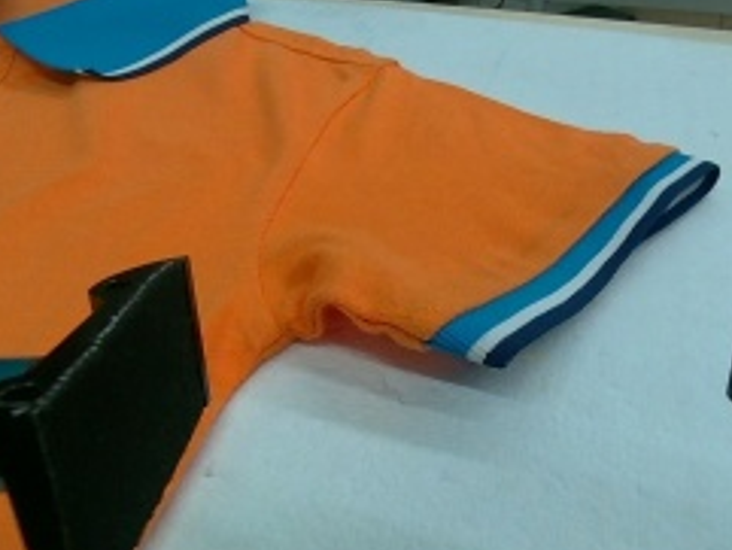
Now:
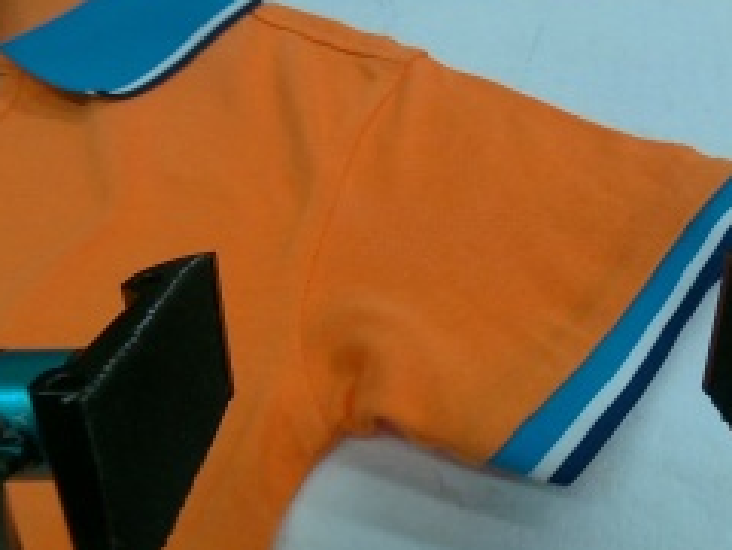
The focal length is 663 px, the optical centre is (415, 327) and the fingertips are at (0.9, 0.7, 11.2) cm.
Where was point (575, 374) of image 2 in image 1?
[517, 288]
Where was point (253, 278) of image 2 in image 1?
[218, 217]
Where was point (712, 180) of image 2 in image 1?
[649, 159]
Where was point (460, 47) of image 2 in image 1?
[428, 61]
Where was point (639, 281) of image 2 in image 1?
[581, 228]
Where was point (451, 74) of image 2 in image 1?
[417, 79]
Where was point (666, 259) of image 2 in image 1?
[607, 214]
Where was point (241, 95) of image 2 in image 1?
[222, 85]
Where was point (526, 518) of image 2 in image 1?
[465, 412]
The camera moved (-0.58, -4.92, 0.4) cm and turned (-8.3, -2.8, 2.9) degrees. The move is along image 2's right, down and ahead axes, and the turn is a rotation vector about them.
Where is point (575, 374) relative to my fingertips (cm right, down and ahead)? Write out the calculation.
Match in image 1: (517, 288)
Lens distortion: small
With the camera's turn undone = (517, 288) rotated by (8.3, 2.8, -2.9) degrees = (548, 183)
Disparity in y = 183 − 374 = -191 px
Pixels from centre = 183 − 327 = -144 px
Depth = (focal length × move down − pixels from centre × move ahead) / disparity = (663 × (-4.92) − (-144) × 0.4) / (-191) = (-3261.96 − (-57.6)) / (-191) = -3204.36 / (-191) = 16.8 cm
Right of the camera = (x − centre x) × depth / focal length = (575 − 415) × 16.8 / 663 = 4.1 cm
Down from the camera = (y − centre y) × depth / focal length = (374 − 327) × 16.8 / 663 = 1.2 cm
Offset = (right, down, depth) − fingertips = (4.1, 1.2, 16.8) − (0.9, 0.7, 11.2) = (3.2, 0.5, 5.6) cm
Between the fingers? no
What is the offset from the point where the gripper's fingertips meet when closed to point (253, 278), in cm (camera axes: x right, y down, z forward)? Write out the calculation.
Match in image 1: (218, 217)
Lens distortion: small
With the camera's turn undone = (218, 217) rotated by (8.3, 2.8, -2.9) degrees = (239, 127)
Disparity in y = 127 − 278 = -151 px
Pixels from centre = 127 − 327 = -200 px
Depth = (focal length × move down − pixels from centre × move ahead) / disparity = (663 × (-4.92) − (-200) × 0.4) / (-151) = (-3261.96 − (-80)) / (-151) = -3181.96 / (-151) = 21.1 cm
Right of the camera = (x − centre x) × depth / focal length = (253 − 415) × 21.1 / 663 = -5.2 cm
Down from the camera = (y − centre y) × depth / focal length = (278 − 327) × 21.1 / 663 = -1.6 cm
Offset = (right, down, depth) − fingertips = (-5.2, -1.6, 21.1) − (0.9, 0.7, 11.2) = (-6.1, -2.3, 9.9) cm
Between the fingers? no
